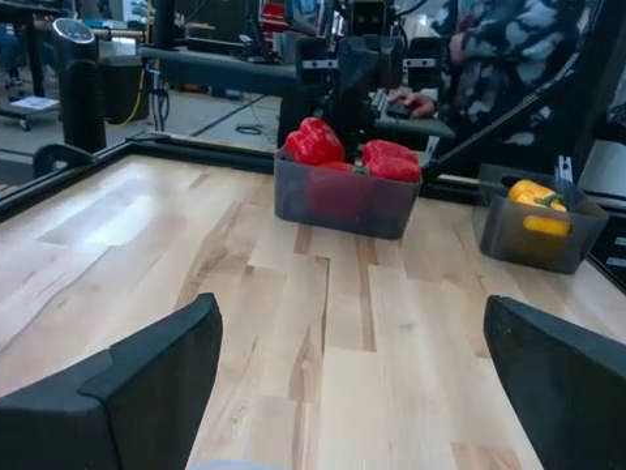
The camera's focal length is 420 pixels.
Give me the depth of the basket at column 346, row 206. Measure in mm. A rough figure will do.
around 552 millimetres
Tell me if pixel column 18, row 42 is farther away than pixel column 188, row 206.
yes
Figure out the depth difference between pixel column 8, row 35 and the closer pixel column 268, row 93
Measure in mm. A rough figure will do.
around 2298 millimetres
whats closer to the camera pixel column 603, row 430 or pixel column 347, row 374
pixel column 603, row 430
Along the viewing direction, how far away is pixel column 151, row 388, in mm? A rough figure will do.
around 70 millimetres
